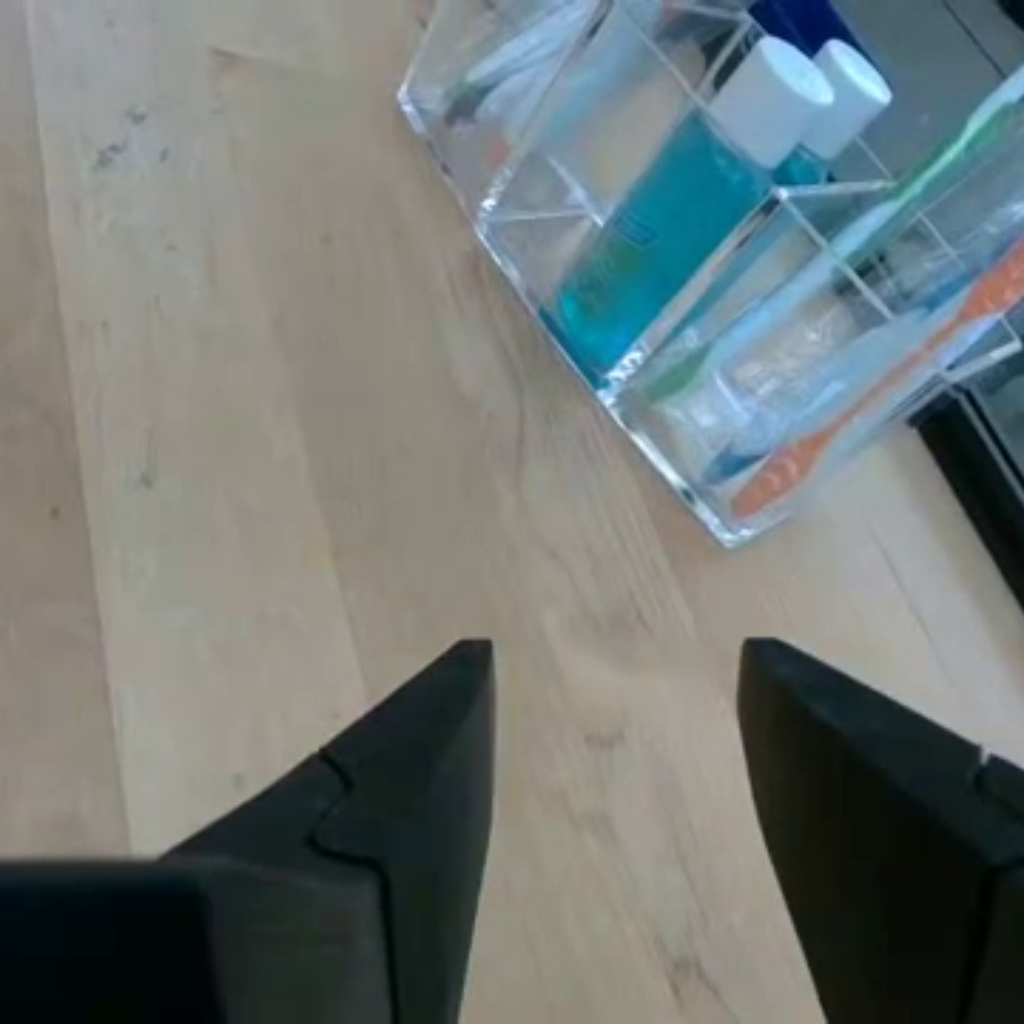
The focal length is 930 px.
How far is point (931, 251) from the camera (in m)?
0.25
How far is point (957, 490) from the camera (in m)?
0.35
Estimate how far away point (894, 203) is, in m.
0.24
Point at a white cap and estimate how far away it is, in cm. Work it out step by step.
Location: (772, 98)
Opposite edges: (737, 144), (807, 58)
Size in the image = √((807 - 737)² + (144 - 58)²) = 111 px
True size ≈ 2.5 cm
Depth = focal length · true size / size in the image = 930 · 2.5 / 111 = 20.9 cm
